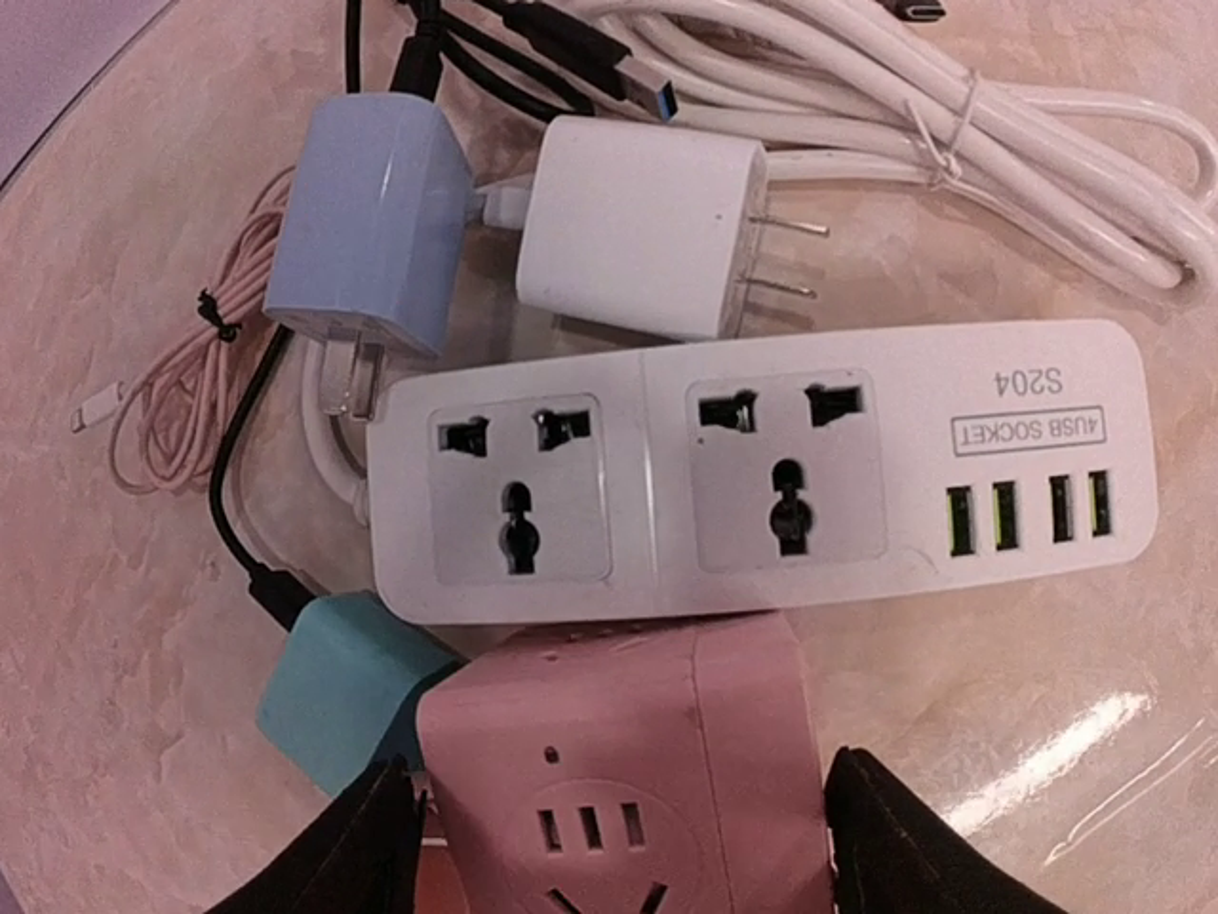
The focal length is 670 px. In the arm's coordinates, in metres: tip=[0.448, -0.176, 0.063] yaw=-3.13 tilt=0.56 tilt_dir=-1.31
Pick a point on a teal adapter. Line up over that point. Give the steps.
Teal adapter: pixel (356, 667)
Spot straight below the gripper: (619, 790)
Offset right in the picture ≈ -0.060 m
Offset up in the picture ≈ 0.012 m
Picture right, in the arm's axes = (cos(yaw), sin(yaw)) = (cos(-3.13), sin(-3.13)) = (-1.000, -0.012)
Picture up, in the arm's axes = (-sin(yaw), cos(yaw)) = (0.012, -1.000)
Move = offset right · picture right + offset up · picture up = -0.060 · (-1.000, -0.012) + 0.012 · (0.012, -1.000) = (0.060, -0.011) m
Goal = tip + move = (0.448, -0.176) + (0.060, -0.011) = (0.508, -0.187) m
Length of the move = √(0.060² + (-0.011)²) = 0.061 m
Already lined up (within 0.02 m)? 0.061 ≥ 0.02, so no
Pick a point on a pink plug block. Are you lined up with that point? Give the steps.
Pink plug block: pixel (628, 770)
Spot straight below the gripper: (619, 790)
Offset right in the picture ≈ 0.003 m
Offset up in the picture ≈ 0.008 m
Picture right, in the arm's axes = (cos(yaw), sin(yaw)) = (cos(-3.13), sin(-3.13)) = (-1.000, -0.012)
Picture up, in the arm's axes = (-sin(yaw), cos(yaw)) = (0.012, -1.000)
Move = offset right · picture right + offset up · picture up = 0.003 · (-1.000, -0.012) + 0.008 · (0.012, -1.000) = (-0.003, -0.008) m
Goal = tip + move = (0.448, -0.176) + (-0.003, -0.008) = (0.445, -0.184) m
Length of the move = √((-0.003)² + (-0.008)²) = 0.009 m
Lined up (within 0.02 m)? 0.009 < 0.02, so yes
